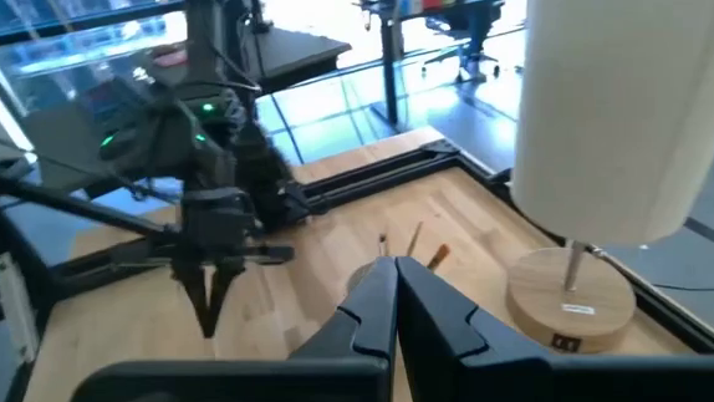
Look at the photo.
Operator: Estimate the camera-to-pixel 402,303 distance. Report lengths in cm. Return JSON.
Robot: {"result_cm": 8.4}
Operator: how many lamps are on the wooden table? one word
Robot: one
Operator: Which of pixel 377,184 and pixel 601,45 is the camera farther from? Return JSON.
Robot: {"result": "pixel 377,184"}
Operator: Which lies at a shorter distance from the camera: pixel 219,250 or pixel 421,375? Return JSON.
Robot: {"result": "pixel 421,375"}
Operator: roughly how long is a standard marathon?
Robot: about 42 kilometres
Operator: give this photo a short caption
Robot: robot workspace on a wooden table
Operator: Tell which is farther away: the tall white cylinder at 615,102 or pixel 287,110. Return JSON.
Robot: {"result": "pixel 287,110"}
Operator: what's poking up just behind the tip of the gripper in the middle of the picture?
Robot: some thin brushes
